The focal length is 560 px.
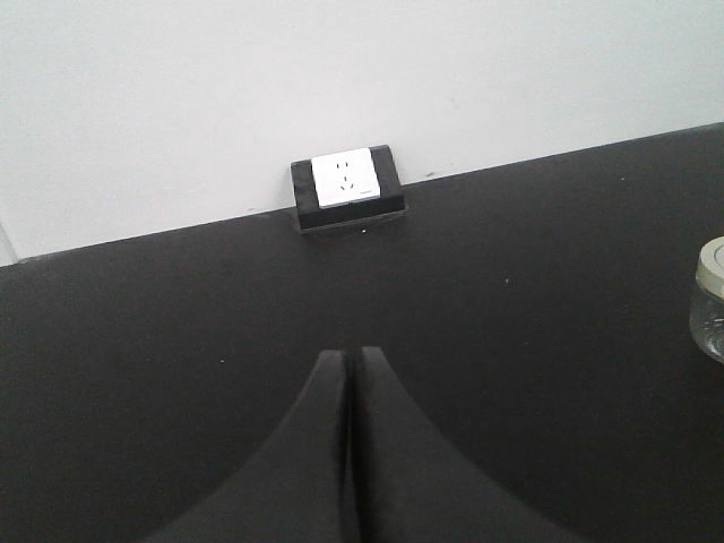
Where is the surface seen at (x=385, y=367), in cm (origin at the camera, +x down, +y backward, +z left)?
(2.3, -10.4, -0.7)

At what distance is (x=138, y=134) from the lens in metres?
0.755

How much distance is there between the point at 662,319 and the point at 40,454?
530 mm

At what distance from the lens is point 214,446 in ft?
1.417

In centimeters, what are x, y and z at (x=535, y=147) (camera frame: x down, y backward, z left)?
(-14.6, -83.4, -27.9)

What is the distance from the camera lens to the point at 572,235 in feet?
2.046

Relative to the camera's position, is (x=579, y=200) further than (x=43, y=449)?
Yes

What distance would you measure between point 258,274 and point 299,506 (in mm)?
607

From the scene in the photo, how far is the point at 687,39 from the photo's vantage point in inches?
30.93

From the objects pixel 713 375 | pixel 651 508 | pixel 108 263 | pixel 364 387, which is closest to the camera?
pixel 364 387

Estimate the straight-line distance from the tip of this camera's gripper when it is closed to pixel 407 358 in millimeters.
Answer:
375

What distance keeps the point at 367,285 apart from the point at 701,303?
0.307m

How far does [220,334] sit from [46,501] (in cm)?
20.6

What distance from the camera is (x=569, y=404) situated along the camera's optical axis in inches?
16.17

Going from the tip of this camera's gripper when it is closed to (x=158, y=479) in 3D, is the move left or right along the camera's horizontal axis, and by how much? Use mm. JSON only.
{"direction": "left", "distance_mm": 141}

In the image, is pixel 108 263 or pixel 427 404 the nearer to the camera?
pixel 427 404

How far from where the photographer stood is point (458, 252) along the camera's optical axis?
2.073 feet

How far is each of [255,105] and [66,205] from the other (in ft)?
1.002

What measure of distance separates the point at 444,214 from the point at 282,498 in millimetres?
674

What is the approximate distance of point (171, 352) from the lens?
55.0 cm

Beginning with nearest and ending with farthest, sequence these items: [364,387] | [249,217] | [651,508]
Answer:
[364,387] → [651,508] → [249,217]

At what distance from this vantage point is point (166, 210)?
2.656ft

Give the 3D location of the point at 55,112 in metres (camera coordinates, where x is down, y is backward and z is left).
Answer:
(-0.174, -0.732, 0.385)

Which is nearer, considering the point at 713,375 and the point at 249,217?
the point at 713,375

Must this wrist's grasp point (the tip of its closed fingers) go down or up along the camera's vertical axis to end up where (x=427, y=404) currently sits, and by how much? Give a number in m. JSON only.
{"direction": "down", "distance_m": 0.095}

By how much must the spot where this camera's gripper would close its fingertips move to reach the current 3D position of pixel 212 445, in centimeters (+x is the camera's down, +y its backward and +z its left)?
(12.6, -31.3, 10.7)

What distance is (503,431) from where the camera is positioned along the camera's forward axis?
15.72 inches
